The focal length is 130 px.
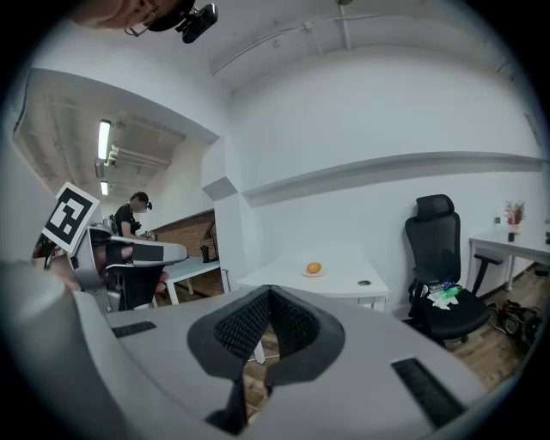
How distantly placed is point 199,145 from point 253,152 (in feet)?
4.055

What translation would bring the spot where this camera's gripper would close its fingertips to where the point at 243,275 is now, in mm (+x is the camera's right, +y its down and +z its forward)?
(-299, 501, 1111)

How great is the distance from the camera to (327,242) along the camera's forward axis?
41.58 inches

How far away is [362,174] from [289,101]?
102.1 centimetres

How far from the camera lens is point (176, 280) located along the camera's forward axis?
93.9 centimetres

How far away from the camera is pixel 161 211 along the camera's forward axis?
2.389 m

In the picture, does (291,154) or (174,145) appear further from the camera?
(174,145)

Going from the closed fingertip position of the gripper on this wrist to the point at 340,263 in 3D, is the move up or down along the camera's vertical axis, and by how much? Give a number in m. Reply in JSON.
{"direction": "down", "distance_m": 0.263}

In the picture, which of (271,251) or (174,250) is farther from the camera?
(271,251)

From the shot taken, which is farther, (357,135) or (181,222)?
(181,222)

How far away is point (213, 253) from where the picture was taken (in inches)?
62.16

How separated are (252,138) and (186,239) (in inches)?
76.75

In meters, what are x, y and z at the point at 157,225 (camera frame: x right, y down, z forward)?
(-2.806, 0.139, 2.506)

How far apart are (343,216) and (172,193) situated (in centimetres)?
282.1

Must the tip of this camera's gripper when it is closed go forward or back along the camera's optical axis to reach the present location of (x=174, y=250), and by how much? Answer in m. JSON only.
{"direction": "forward", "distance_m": 0.022}

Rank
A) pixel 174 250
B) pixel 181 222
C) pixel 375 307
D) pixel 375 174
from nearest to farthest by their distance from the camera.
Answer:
pixel 174 250 → pixel 375 307 → pixel 375 174 → pixel 181 222

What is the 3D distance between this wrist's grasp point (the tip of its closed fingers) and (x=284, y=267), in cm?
90.1

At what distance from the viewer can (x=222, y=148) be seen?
118.7 cm

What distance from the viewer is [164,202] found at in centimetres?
229.9

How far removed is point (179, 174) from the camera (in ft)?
6.617

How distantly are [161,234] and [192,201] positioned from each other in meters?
1.943

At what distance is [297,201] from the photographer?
3.862ft

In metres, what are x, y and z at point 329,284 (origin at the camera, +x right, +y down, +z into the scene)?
(0.275, 0.321, 0.581)

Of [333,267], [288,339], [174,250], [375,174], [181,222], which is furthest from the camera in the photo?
[181,222]

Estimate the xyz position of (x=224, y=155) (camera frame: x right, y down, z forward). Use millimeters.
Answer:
(-488, -629, 1159)

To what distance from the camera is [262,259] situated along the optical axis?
1.337m

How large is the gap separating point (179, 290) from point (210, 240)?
1.675 meters
